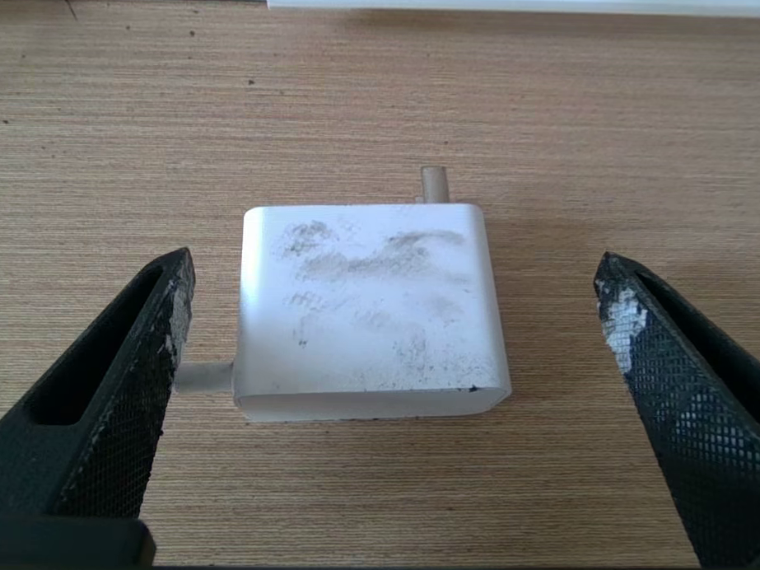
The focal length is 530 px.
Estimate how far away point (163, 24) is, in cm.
19.6
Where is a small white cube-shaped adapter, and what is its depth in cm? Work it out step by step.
Location: (370, 341)
Edge pixels: (240, 314), (497, 309)
Size in the image = sqrt((497 - 240)^2 + (314 - 309)^2) = 257 px
True size ≈ 5.7 cm
Distance from the camera = focal length * true size / size in the image = 530 * 5.7 / 257 = 11.8 cm
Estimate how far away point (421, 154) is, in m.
0.181
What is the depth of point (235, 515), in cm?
13.6
